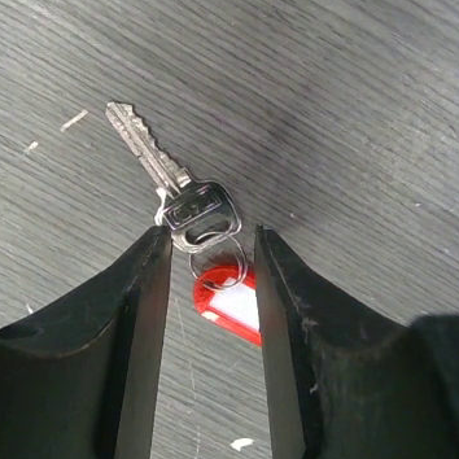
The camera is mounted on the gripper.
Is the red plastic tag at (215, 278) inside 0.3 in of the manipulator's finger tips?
No
